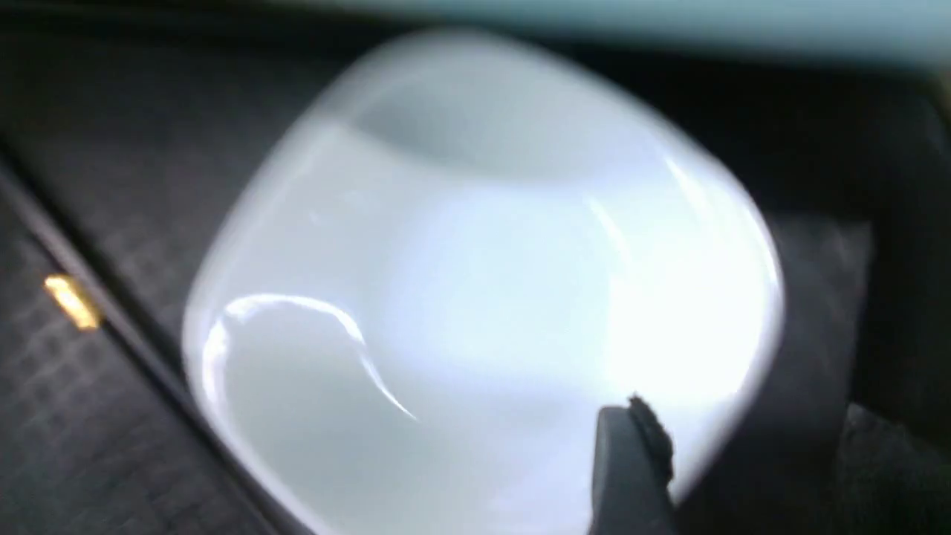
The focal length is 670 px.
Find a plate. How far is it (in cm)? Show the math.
Pixel: (460, 281)
Endpoints: (263, 165), (698, 473)
Size in the image = √((698 − 263)² + (473 − 165)²) = 533 px
Physical size ≈ 15.1 cm
Depth = focal length × physical size ÷ size in the image = 670 × 15.1 ÷ 533 = 19.0 cm
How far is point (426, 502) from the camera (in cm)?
18.0
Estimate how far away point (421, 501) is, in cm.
18.0
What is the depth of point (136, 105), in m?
0.216
